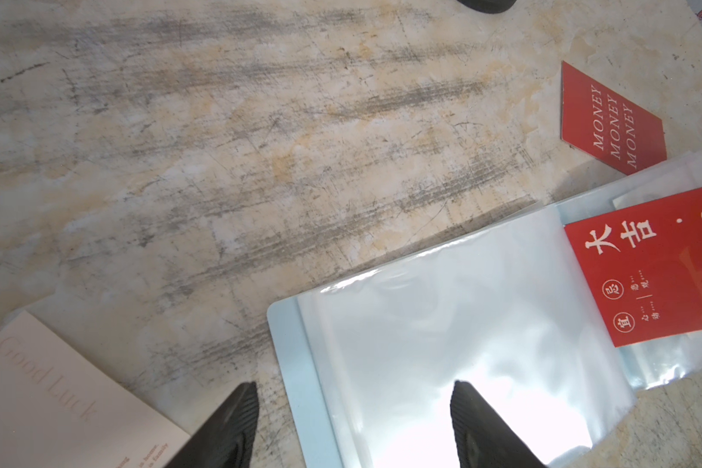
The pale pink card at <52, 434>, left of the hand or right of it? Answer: left
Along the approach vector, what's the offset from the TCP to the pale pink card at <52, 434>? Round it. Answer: 0.01 m
